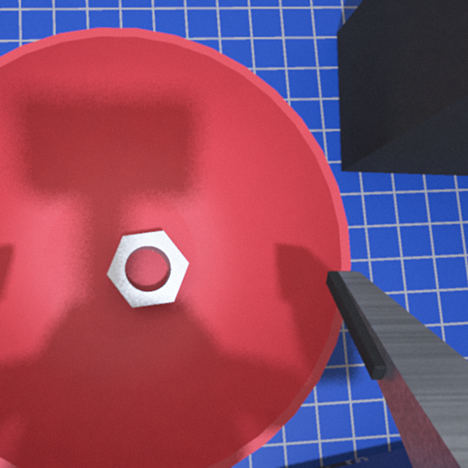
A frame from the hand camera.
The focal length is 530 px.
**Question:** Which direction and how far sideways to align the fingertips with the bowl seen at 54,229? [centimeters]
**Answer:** Probably 3.8 centimeters left.

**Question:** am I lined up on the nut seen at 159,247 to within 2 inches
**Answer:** yes

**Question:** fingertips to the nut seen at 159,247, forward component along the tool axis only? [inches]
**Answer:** That'd be 2.0 inches.

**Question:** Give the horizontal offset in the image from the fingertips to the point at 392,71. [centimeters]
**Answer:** About 8.2 centimeters right, I think.

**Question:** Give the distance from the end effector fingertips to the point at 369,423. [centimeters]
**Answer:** The fingertips are 12.6 centimeters from the point at 369,423.

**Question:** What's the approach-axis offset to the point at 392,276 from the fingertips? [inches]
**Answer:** 2.5 inches along the approach axis.

